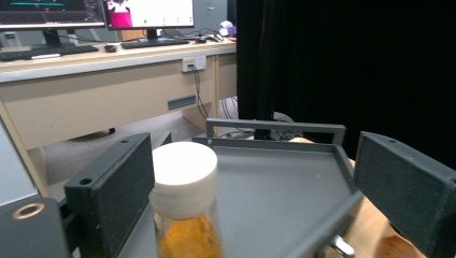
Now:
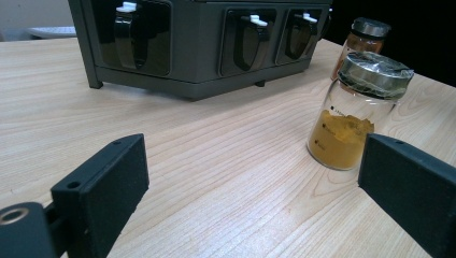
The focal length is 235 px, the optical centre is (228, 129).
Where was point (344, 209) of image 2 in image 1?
out of view
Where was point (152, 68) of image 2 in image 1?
out of view
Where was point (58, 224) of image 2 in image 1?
on the gripper
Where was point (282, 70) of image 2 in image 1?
out of view
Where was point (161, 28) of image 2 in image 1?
out of view
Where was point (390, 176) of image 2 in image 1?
on the gripper
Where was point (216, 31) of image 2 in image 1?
out of view
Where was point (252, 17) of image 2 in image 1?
out of view
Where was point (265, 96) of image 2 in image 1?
out of view
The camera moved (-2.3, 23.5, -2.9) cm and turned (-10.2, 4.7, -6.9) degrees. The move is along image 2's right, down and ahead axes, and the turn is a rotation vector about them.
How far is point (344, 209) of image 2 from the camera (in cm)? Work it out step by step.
Same point in image 1: out of view, so can't triangulate
Depth ≈ 20.3 cm
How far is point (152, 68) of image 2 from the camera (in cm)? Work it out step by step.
Same point in image 1: out of view, so can't triangulate
Depth ≈ 27.9 cm
